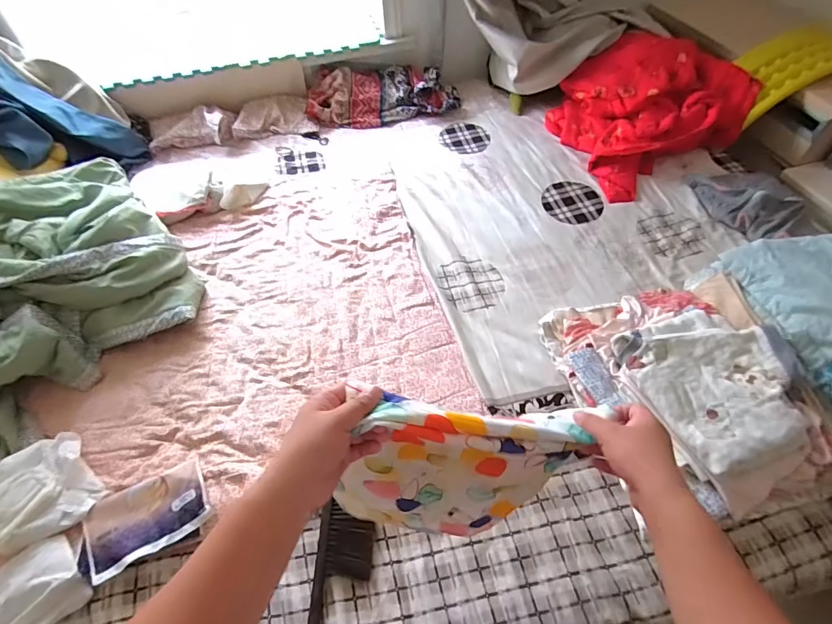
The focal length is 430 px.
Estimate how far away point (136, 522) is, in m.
0.743
